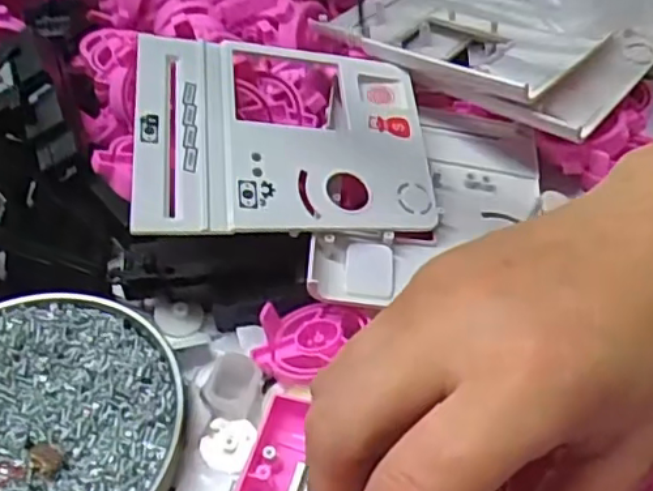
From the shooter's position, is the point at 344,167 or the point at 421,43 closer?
the point at 344,167

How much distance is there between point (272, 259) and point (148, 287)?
5.9 cm

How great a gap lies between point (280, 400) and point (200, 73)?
0.553 feet

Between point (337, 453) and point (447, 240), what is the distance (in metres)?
0.191

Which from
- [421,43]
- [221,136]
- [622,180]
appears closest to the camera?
[622,180]

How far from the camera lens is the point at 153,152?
326mm

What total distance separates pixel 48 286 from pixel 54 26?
0.190 m

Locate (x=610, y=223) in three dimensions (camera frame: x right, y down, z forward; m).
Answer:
(0.079, -0.006, 0.206)

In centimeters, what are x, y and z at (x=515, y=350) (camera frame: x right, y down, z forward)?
(4.4, 2.5, 17.3)

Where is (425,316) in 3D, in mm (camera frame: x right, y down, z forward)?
(26, 19, 195)

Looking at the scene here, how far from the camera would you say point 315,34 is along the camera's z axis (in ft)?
1.412

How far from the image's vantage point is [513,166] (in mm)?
399

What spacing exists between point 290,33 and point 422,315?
0.932 feet

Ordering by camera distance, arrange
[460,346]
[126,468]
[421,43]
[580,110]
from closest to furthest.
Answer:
[460,346]
[126,468]
[580,110]
[421,43]

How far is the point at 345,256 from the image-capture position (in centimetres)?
34.1

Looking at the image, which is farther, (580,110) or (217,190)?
(580,110)

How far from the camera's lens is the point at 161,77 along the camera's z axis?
1.143 feet

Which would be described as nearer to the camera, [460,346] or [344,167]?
[460,346]

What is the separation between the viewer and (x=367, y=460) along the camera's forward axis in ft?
0.606

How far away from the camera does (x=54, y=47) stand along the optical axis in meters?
0.437

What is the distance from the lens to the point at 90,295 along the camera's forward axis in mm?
343

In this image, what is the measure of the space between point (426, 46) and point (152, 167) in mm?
198

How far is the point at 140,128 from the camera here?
332mm
